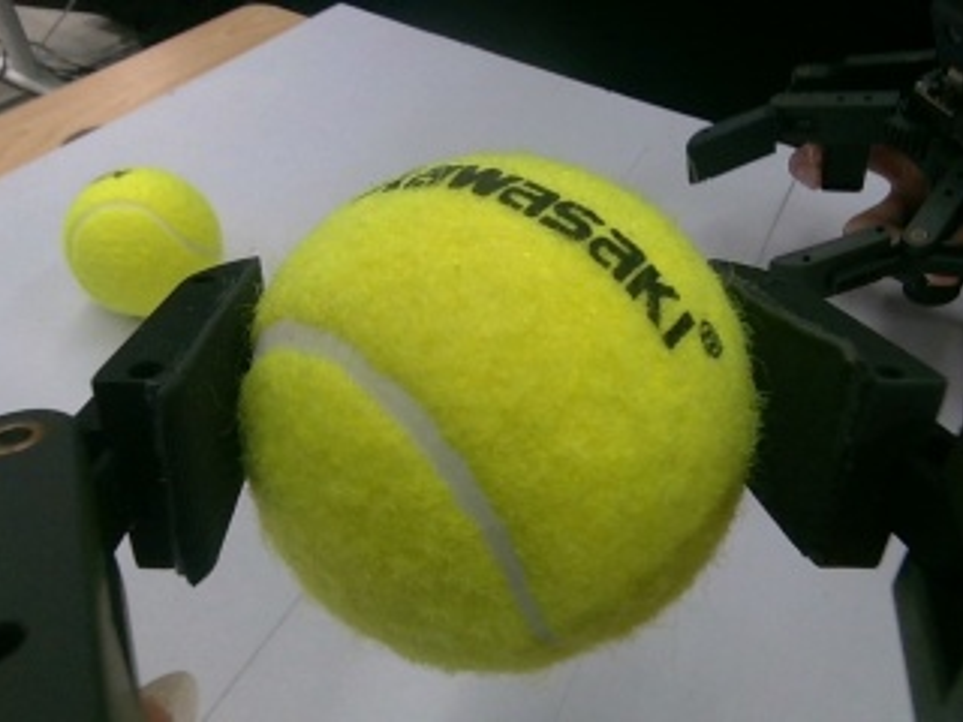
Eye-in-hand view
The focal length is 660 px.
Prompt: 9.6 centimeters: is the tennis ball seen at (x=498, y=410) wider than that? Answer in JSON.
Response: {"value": false}

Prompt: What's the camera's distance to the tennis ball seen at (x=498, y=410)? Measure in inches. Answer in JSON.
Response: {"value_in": 2.2}

